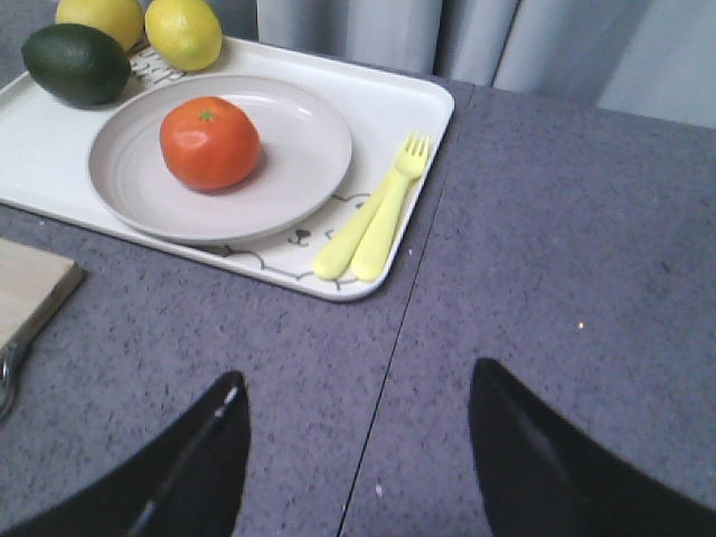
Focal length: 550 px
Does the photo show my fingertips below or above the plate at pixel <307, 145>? below
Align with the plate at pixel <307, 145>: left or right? left
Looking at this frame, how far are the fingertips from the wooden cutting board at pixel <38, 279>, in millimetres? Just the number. 314
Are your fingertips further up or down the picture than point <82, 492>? up
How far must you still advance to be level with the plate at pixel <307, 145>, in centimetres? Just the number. 37.5
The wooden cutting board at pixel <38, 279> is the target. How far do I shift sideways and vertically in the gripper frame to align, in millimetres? left 204, then down 66
